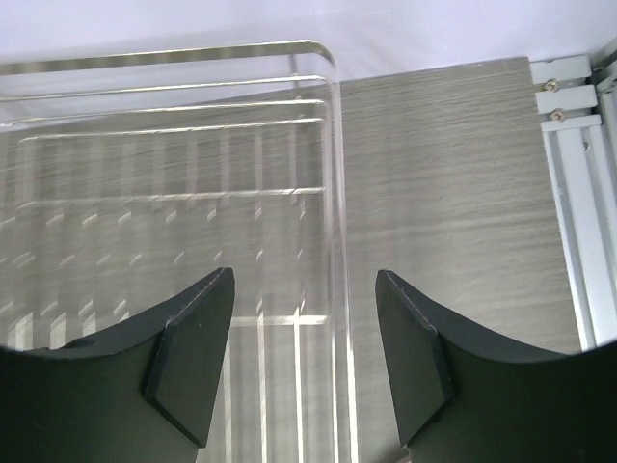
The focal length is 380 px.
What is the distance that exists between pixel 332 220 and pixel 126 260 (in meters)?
0.198

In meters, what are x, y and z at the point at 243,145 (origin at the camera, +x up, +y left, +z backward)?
(0.081, 0.063, -0.358)

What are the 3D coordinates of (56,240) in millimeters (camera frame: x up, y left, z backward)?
(-9, 247, -364)

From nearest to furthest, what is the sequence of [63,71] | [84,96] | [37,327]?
[63,71]
[84,96]
[37,327]

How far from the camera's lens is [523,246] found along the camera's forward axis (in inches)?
12.94

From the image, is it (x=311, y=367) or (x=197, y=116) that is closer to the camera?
(x=311, y=367)

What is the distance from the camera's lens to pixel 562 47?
0.340 metres

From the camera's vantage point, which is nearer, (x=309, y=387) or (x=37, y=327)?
(x=309, y=387)

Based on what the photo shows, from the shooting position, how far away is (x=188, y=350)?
0.095 meters

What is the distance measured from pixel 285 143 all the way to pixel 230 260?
0.121 m

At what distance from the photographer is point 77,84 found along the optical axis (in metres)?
0.302

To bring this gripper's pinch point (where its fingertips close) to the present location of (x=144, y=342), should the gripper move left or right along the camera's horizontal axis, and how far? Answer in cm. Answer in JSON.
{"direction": "left", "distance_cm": 3.0}

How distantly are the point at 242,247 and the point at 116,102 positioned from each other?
0.576 ft

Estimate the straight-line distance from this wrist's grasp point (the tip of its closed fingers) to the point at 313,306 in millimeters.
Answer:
196

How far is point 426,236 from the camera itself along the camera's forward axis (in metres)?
0.336

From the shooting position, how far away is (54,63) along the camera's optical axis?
26.0cm

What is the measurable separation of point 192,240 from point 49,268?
0.145m

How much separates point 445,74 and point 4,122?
415 millimetres

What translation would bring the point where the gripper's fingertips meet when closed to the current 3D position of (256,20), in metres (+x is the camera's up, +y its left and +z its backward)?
(0.164, 0.034, -0.112)

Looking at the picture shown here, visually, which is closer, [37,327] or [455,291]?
[455,291]

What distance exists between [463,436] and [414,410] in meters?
0.027

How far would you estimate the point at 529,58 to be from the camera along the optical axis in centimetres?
35.0

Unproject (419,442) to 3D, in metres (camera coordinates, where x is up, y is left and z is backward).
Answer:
(-0.051, -0.027, -0.091)

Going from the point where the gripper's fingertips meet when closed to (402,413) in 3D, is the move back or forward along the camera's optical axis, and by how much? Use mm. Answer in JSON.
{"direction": "back", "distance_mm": 42}

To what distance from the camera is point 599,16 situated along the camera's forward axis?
30.2cm

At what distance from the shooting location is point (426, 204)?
0.339 m

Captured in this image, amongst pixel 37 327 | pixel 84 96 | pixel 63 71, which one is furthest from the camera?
pixel 37 327
